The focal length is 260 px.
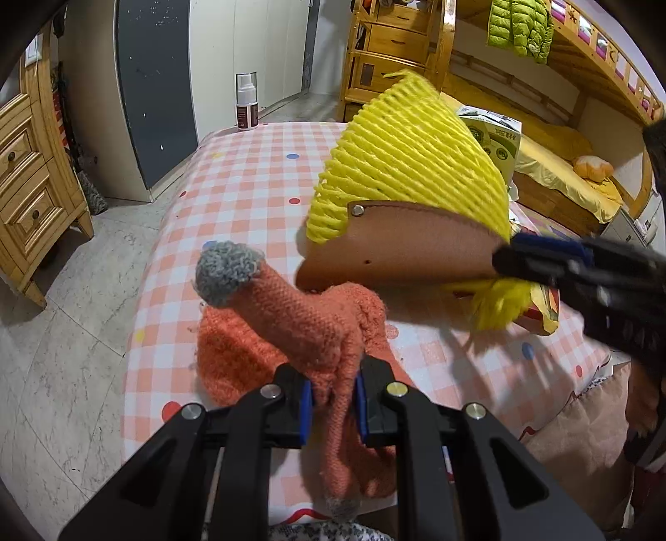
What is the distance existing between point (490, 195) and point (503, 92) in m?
2.822

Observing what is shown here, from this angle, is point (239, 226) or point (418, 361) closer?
point (418, 361)

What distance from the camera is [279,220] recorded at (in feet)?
0.650

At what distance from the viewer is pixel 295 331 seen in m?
0.076

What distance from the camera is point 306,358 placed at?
0.081 meters

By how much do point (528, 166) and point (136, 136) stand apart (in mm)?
1814

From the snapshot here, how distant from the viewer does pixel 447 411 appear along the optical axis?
0.069m

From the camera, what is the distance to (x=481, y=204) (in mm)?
138

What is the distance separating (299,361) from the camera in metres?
0.083

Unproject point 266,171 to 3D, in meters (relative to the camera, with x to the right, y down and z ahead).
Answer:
(-0.069, -0.116, 0.247)

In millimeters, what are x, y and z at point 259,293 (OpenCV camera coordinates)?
(-21, 3, 72)

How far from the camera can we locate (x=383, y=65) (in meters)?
1.091

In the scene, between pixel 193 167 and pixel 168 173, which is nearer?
pixel 193 167

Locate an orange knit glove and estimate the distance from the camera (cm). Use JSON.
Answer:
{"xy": [308, 329], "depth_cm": 7.7}

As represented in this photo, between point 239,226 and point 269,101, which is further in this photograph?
point 269,101

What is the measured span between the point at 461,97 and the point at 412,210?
86.66 inches

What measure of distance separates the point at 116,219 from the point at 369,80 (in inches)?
60.49

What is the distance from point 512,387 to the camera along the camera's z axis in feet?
0.419
